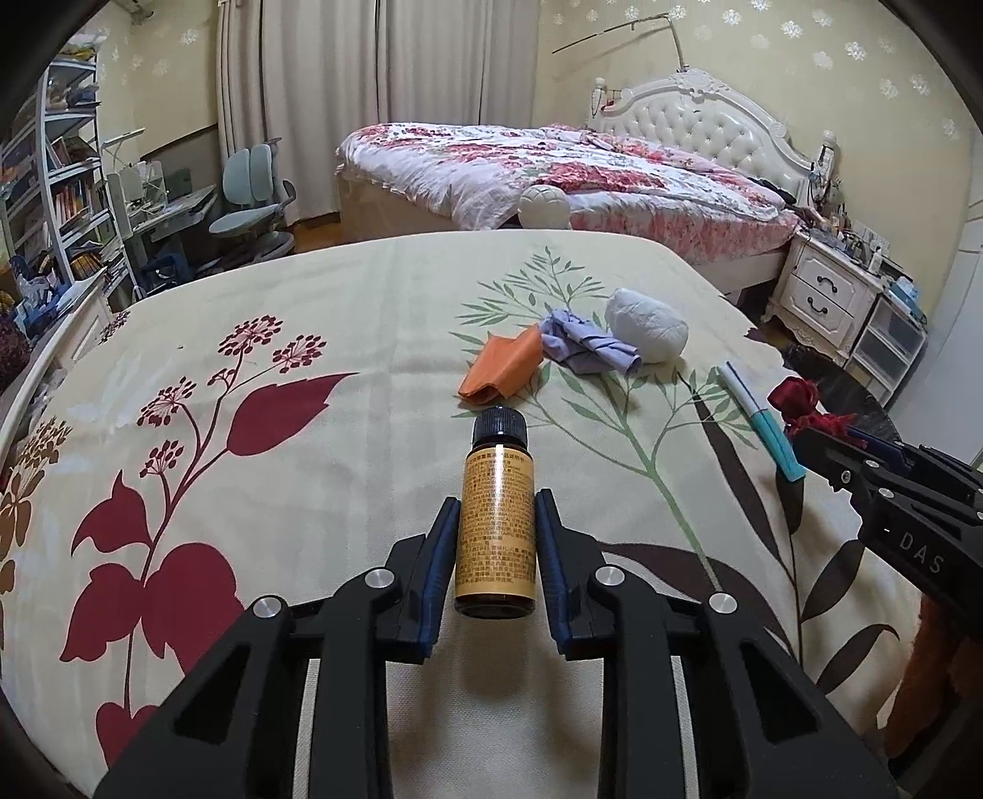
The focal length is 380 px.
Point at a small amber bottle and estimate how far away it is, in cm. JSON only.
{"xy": [496, 536], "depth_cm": 9.8}
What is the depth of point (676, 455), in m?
0.178
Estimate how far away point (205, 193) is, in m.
1.424
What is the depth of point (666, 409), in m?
0.202
